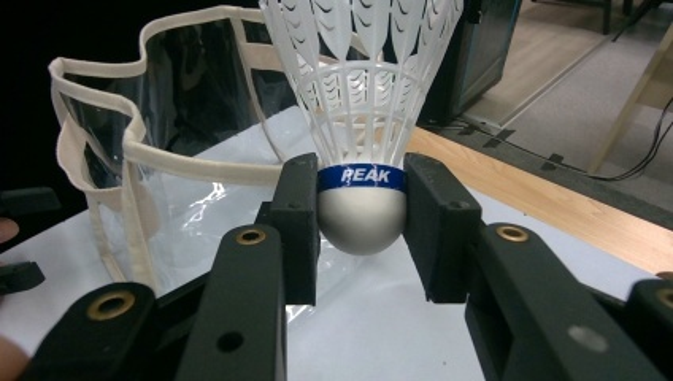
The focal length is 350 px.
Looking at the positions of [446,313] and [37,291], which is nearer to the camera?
[446,313]

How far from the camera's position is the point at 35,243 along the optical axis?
0.397 meters

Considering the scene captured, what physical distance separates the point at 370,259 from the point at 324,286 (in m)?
0.055

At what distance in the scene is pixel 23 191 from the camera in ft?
1.079

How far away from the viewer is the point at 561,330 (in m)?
0.050

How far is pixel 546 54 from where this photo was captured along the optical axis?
240.7cm

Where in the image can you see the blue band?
(362,177)

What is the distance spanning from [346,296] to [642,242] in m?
0.335

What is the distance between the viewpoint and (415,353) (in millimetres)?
286

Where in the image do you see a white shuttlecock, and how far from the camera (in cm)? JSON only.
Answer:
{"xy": [362, 102], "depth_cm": 9.4}

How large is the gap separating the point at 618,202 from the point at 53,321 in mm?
1719

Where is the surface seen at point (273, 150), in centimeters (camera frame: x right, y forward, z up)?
(-8.7, 48.4, 5.6)

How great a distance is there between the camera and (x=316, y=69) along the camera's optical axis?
91 millimetres

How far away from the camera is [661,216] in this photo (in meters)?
1.279

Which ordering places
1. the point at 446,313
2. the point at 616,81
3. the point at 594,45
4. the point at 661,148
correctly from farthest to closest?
the point at 594,45
the point at 616,81
the point at 661,148
the point at 446,313

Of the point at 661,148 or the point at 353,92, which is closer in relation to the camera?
the point at 353,92

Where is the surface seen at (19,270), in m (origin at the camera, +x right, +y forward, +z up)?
(-0.241, 0.262, -0.062)

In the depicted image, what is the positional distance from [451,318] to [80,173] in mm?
314

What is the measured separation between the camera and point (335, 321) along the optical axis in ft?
1.018
